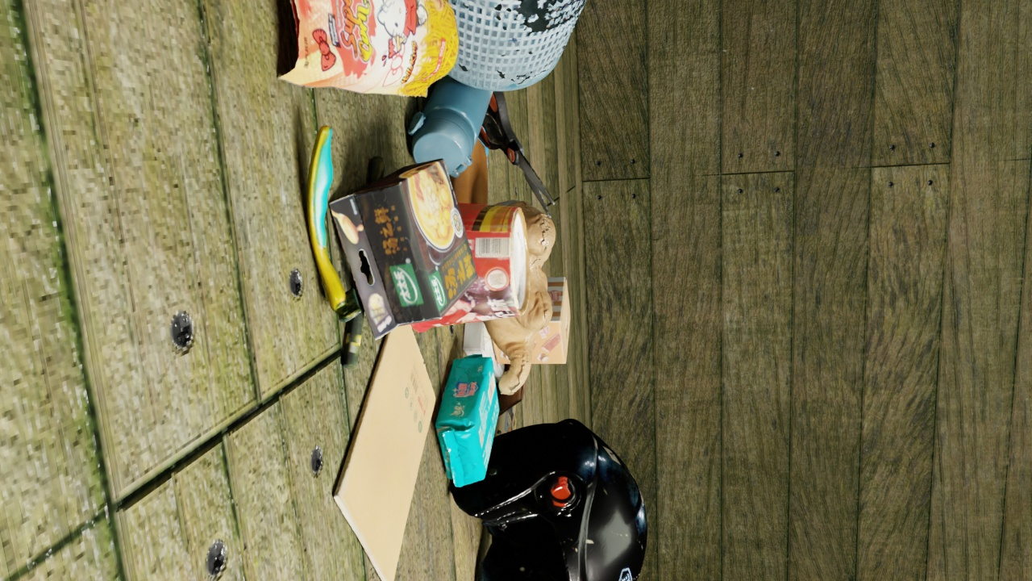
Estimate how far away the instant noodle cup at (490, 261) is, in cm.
73.7
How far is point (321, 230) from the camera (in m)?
0.494
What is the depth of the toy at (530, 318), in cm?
87.9
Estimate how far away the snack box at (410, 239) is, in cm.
60.4
